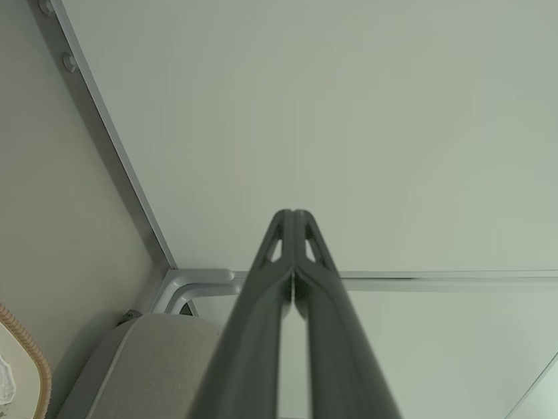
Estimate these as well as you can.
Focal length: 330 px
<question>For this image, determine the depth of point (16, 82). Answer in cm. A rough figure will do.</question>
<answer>52 cm</answer>
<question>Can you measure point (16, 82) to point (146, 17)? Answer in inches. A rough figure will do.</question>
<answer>9 in</answer>
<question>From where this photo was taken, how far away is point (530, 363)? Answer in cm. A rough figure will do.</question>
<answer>99 cm</answer>
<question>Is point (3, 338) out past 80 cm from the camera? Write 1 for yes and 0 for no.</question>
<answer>0</answer>
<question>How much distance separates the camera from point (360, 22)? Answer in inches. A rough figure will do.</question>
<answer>19 in</answer>
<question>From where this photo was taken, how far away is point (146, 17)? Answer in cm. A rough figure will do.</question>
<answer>51 cm</answer>
